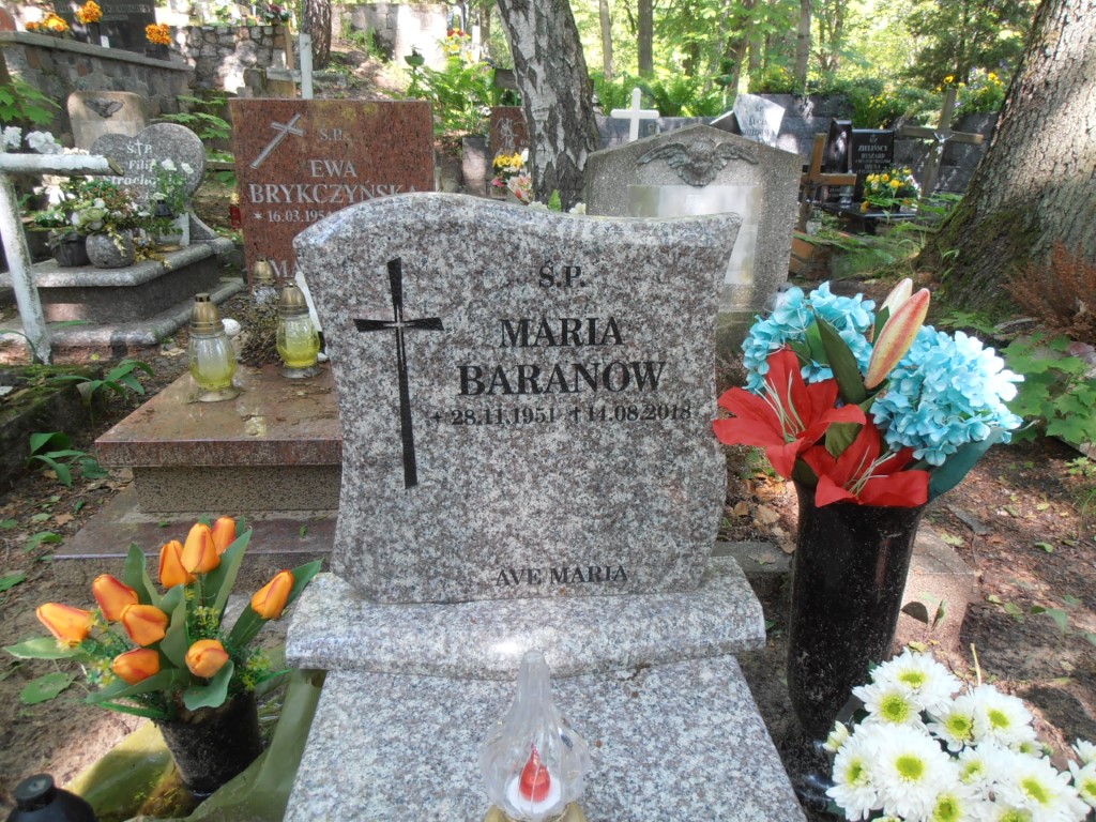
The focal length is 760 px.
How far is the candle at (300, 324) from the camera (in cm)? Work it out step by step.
Endpoints: (294, 279), (294, 379)
Actual size ≈ 25.5 cm
Apparent size = 379 - 279 = 100 px
Depth = focal length · actual size / apparent size = 760 · 25.5 / 100 = 193.8 cm
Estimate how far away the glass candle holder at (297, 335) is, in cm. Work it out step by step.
Endpoints: (293, 279), (292, 378)
Actual size ≈ 25.6 cm
Apparent size = √((293 - 292)² + (378 - 279)²) = 99 px
Depth = focal length · actual size / apparent size = 760 · 25.6 / 99 = 196.5 cm
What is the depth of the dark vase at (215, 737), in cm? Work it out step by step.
Endpoints: (155, 724), (254, 692)
Actual size ≈ 13.3 cm
Apparent size = √((254 - 155)² + (724 - 692)²) = 104 px
Depth = focal length · actual size / apparent size = 760 · 13.3 / 104 = 97.2 cm
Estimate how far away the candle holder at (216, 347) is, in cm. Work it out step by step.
Endpoints: (198, 293), (222, 401)
Actual size ≈ 25.3 cm
Apparent size = √((222 - 198)² + (401 - 293)²) = 111 px
Depth = focal length · actual size / apparent size = 760 · 25.3 / 111 = 173.2 cm
